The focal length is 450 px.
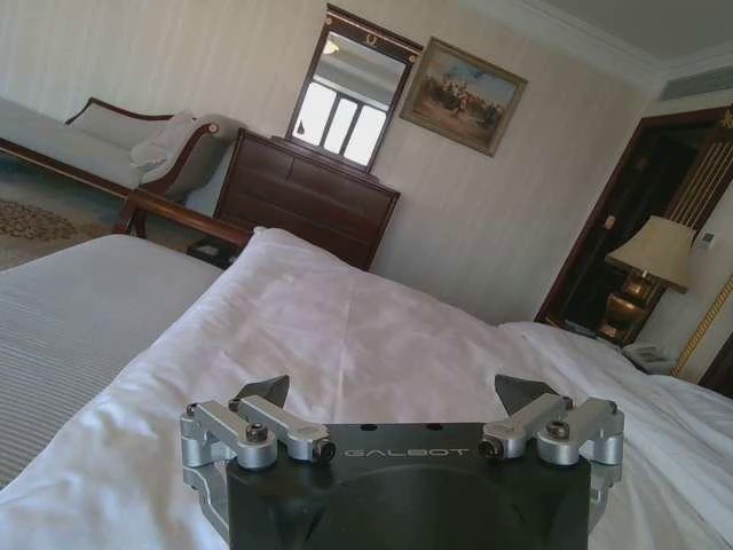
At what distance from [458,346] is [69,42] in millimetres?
3637

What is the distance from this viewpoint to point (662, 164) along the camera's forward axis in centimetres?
335.1

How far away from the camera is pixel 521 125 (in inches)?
137.61

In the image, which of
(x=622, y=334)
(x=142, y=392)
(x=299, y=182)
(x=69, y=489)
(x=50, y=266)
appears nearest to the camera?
(x=69, y=489)

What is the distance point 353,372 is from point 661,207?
3.25 meters

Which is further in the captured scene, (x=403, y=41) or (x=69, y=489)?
(x=403, y=41)

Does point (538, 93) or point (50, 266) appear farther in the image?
point (538, 93)

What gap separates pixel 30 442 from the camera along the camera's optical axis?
25.91 inches

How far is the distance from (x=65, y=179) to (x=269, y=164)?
5.076 feet

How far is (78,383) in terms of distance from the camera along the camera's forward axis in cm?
80.9

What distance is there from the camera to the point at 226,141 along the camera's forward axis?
9.874 feet

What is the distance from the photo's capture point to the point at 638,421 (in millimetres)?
1148

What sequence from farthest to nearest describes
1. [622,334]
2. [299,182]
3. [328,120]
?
1. [328,120]
2. [299,182]
3. [622,334]

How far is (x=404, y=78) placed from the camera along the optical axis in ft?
10.99

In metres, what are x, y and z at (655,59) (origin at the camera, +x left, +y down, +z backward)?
(-2.142, -1.657, -3.340)

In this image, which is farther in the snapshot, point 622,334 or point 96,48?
point 96,48

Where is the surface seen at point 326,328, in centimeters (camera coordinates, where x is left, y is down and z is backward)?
(9.1, 10.4, -100.1)

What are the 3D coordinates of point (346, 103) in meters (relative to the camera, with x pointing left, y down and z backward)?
(0.164, -1.334, -3.388)

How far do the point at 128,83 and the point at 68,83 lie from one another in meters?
0.44

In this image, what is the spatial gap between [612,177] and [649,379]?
8.249 feet

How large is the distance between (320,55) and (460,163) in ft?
4.35

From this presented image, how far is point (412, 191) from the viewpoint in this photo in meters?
3.60

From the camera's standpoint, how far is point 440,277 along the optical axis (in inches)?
149.47
